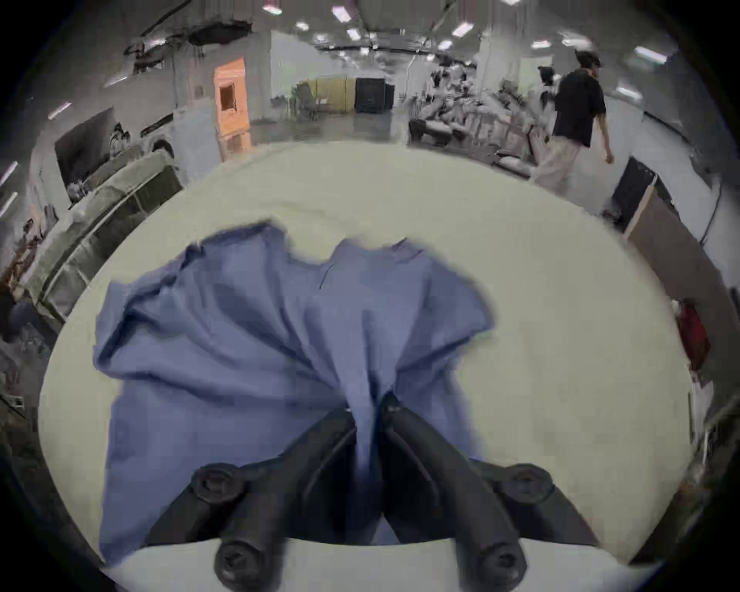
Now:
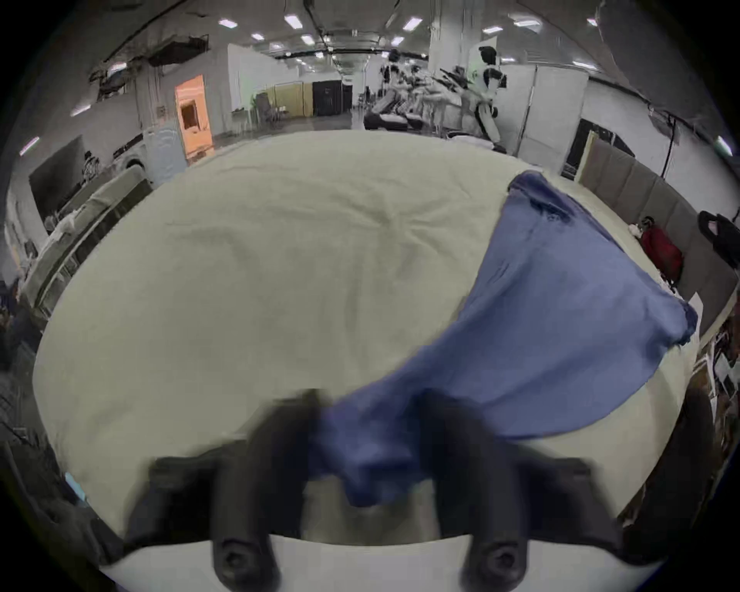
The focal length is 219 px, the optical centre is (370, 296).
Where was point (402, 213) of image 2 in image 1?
[541, 393]
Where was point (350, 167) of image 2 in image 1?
[454, 247]
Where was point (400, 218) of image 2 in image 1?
[540, 407]
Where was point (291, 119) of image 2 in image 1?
[332, 112]
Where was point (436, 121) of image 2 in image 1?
[481, 135]
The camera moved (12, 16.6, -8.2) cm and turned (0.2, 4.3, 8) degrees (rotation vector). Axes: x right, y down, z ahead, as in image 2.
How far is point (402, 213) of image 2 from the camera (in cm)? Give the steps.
Same point in image 1: (541, 393)
Lens distortion: too large to triangulate
Estimated depth ≈ 24.3 cm
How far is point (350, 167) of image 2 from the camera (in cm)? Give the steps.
Same point in image 1: (454, 247)
Lens distortion: too large to triangulate
Estimated depth ≈ 36.6 cm
